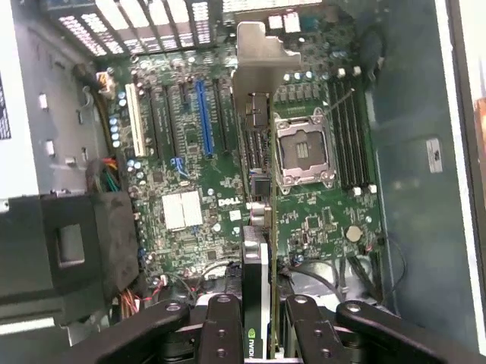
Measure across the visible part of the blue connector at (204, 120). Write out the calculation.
True span ≈ 9.4 cm
Endpoints: (199, 79), (210, 156)
Span in pixels = √((210 - 199)² + (156 - 79)²) = 78 px
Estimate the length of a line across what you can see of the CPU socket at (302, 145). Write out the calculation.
True span ≈ 8.4 cm
Endpoints: (299, 118), (307, 184)
Span in pixels = √((307 - 299)² + (184 - 118)²) = 66 px
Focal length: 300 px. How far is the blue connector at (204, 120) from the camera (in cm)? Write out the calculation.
Depth = focal length × true span / span in pixels = 300 × 9.4 / 78 = 36.2 cm
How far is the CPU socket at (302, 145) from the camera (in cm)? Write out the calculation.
Depth = focal length × true span / span in pixels = 300 × 8.4 / 66 = 38.2 cm
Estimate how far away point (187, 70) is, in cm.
36.8
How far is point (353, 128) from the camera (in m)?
0.38
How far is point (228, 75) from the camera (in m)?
0.37
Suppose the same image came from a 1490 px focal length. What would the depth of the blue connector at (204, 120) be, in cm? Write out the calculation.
Depth = focal length × true span / span in pixels = 1490 × 9.4 / 78 = 179.6 cm
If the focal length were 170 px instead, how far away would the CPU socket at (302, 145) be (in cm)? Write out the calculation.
Depth = focal length × true span / span in pixels = 170 × 8.4 / 66 = 21.6 cm
